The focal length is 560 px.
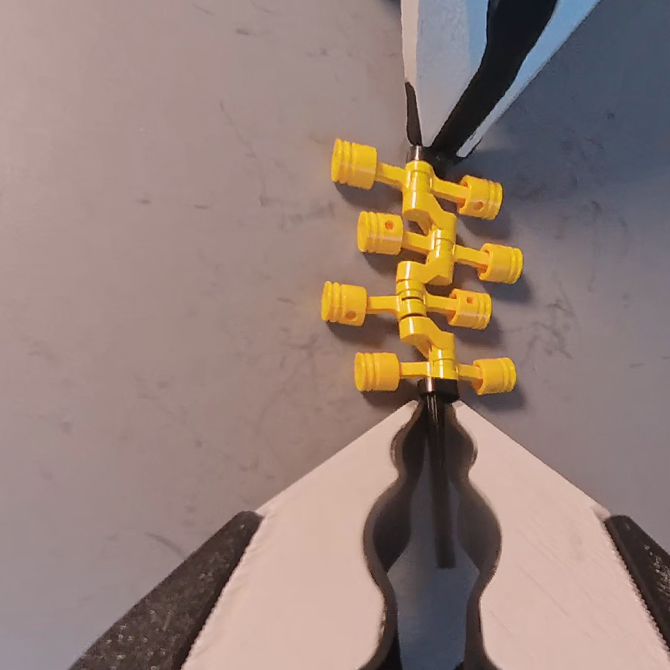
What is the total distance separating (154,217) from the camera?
0.15 m

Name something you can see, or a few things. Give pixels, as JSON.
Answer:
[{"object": "thin black axle", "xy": [441, 493]}]

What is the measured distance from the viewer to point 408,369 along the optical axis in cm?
14.5

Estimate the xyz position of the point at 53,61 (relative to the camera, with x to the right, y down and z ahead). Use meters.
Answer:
(-0.057, -0.054, 0.152)

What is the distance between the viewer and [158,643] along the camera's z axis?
72 mm

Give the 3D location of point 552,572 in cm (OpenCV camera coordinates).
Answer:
(3.3, 3.6, 7.4)

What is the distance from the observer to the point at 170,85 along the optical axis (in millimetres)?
157

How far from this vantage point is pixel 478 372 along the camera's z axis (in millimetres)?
150

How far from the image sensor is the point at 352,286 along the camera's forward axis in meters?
0.15

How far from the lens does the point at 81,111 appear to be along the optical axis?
152 mm

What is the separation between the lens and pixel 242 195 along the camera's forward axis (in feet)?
0.51
